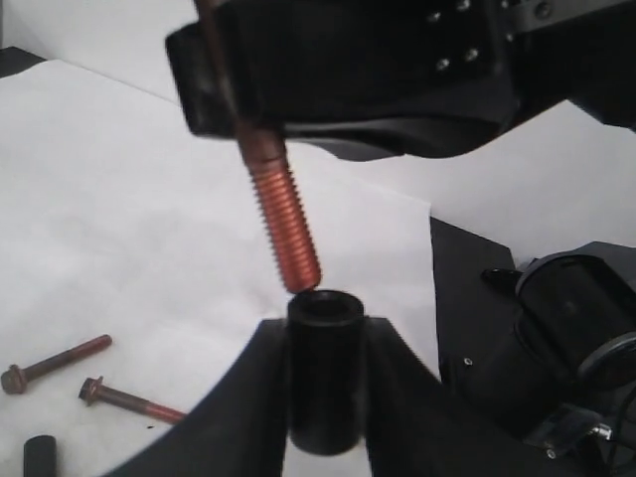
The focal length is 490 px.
Input: Can you tell if the spot at <366, 221> is closer to the camera than the spot at <49, 172>? Reply YES or NO.
Output: NO
Input: What's the spatial distance between the spot at <199, 205> and the spot at <366, 221>?
Output: Around 195 mm
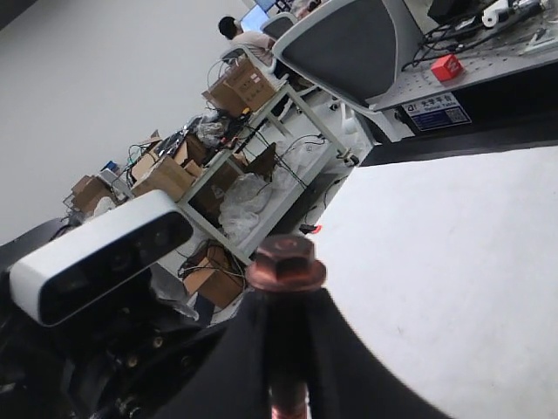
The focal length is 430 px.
Input: Can you tell if the spot at <3, 126> is closer to the camera than the spot at <499, 38>? Reply YES or NO.
Output: NO
Input: What's the spatial distance between the spot at <345, 355> and the spot at <80, 34>?
Output: Around 3624 mm
